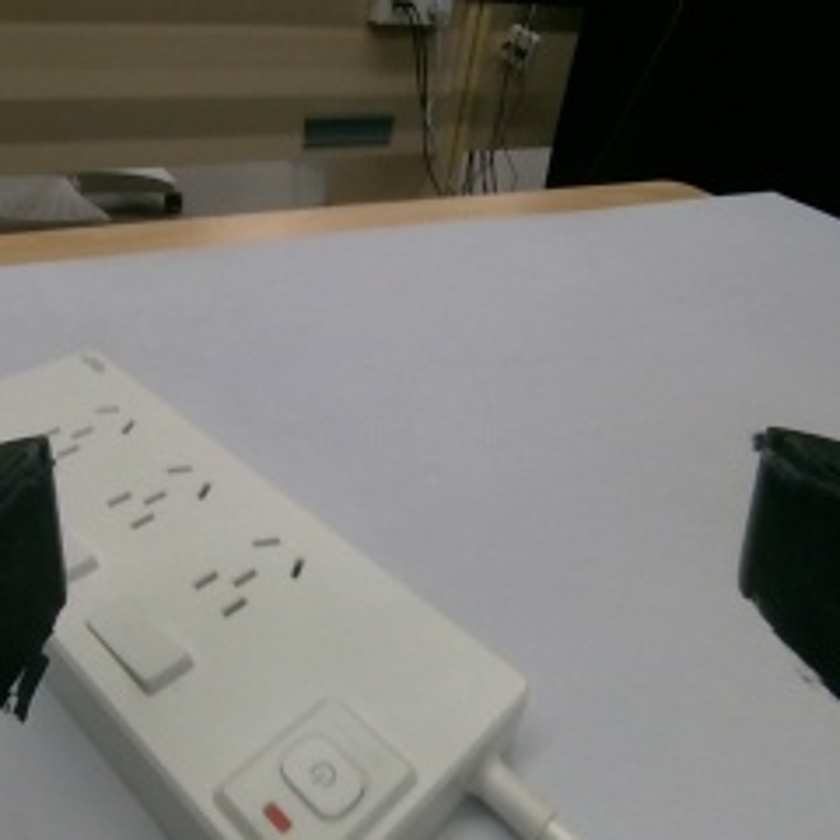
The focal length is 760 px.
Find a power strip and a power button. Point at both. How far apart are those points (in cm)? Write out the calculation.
Power strip: at (211, 614), depth ≈ 20.7 cm
Power button: at (316, 782), depth ≈ 17.0 cm
Difference across the image ≈ 4.0 cm
Depth difference = 20.7 - 17.0 = 3.7 cm
Total distance = √(difference across the image² + depth difference²) = √(4.0² + 3.7²) = 5.4 cm
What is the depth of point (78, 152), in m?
1.424
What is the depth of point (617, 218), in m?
0.582
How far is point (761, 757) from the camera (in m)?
0.213
